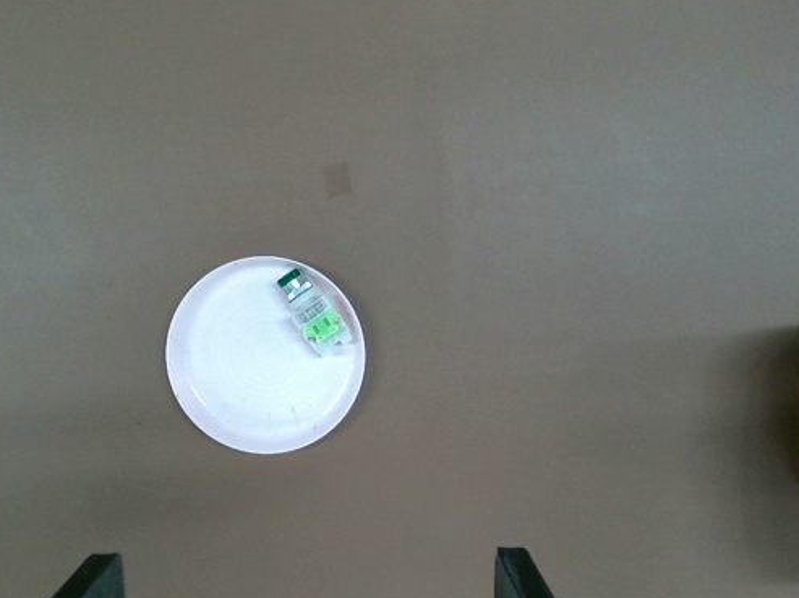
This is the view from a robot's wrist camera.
1. To set a sponge in the opposite half of the image from the plate at (242, 376), should the robot put it in the left or right half?
right
2. In a horizontally flipped print of this photo, which half, right or left, should you tell a friend to check for the plate at (242, 376)?
right
